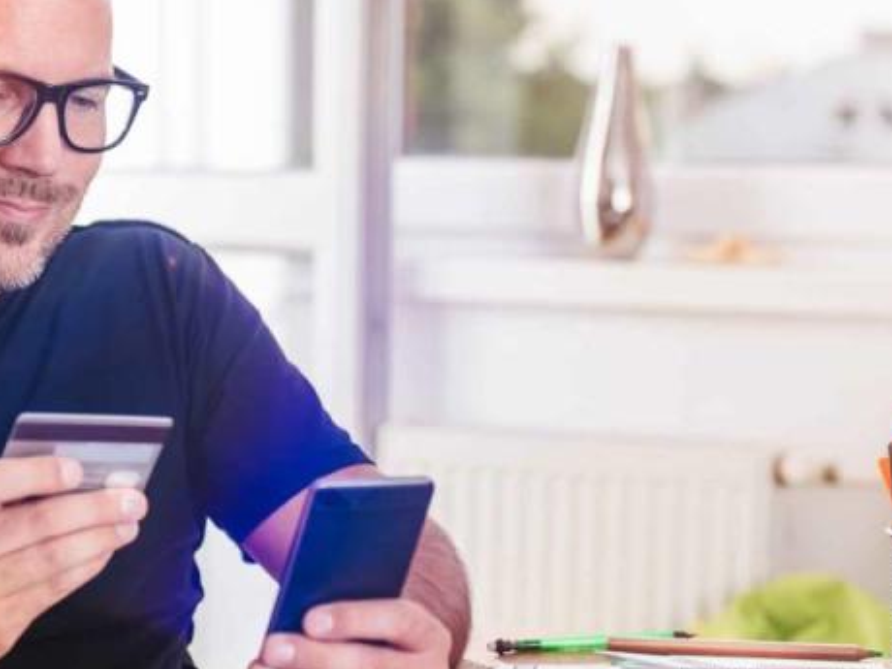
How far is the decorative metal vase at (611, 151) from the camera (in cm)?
267.6
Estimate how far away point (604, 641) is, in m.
1.44
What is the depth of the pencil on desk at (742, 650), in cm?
142.2
